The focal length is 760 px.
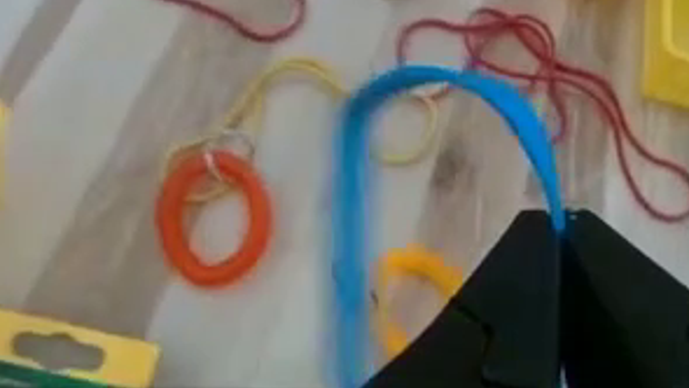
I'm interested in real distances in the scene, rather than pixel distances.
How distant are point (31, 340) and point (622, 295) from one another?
0.876 ft

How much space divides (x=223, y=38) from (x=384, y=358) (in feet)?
0.54

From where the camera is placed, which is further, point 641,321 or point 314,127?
point 314,127

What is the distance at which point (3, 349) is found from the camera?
0.983ft

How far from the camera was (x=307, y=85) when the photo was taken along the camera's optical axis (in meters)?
0.36

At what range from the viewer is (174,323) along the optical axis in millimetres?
318

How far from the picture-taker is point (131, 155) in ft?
1.12

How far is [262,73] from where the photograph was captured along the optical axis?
0.36 meters

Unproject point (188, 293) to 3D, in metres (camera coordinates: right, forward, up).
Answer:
(-0.060, 0.322, -0.038)

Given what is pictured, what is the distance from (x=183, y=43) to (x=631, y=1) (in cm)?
23.4

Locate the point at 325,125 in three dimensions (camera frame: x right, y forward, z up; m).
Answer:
(-0.007, 0.353, 0.032)

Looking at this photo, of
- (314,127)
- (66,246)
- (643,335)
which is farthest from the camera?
(314,127)

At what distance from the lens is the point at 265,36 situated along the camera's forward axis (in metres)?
0.36

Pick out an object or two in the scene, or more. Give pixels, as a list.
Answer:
- orange band [213,206]
- blue rubber band [433,132]

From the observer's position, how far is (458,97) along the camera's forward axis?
362mm

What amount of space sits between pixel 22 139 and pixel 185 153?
2.55 inches

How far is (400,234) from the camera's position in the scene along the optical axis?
336 millimetres

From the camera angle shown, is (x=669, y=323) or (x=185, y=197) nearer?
(x=669, y=323)
